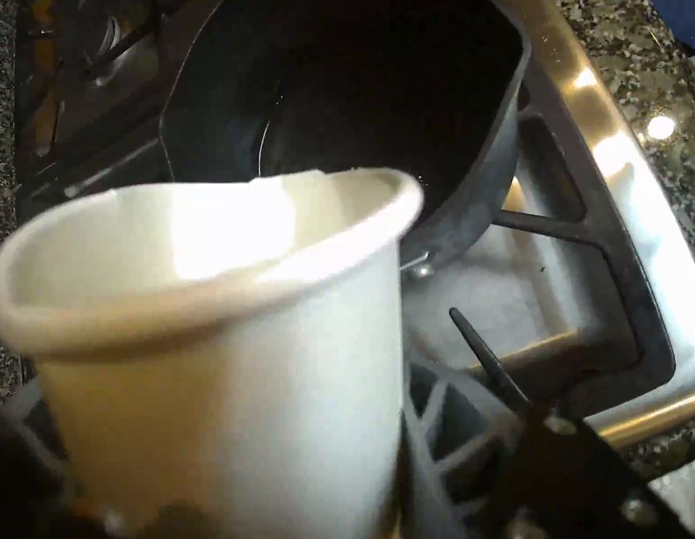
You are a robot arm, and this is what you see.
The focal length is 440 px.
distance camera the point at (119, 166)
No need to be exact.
Maybe 35 centimeters.
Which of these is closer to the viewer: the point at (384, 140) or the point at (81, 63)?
It's the point at (384, 140).
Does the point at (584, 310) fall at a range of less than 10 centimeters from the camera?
No
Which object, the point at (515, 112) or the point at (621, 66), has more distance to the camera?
Farther: the point at (621, 66)
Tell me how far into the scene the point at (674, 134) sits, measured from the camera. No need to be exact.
It's about 23 centimeters away.
